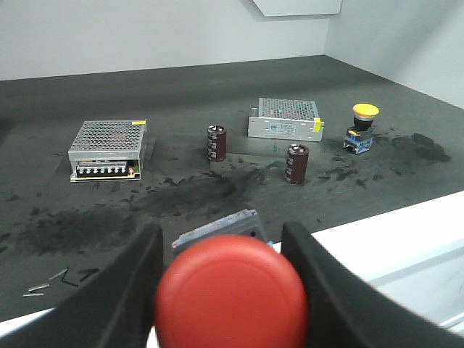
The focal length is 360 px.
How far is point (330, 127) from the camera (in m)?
0.687
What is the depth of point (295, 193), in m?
0.494
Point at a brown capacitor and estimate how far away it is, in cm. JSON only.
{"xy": [299, 152], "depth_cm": 49.5}
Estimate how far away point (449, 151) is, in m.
0.616
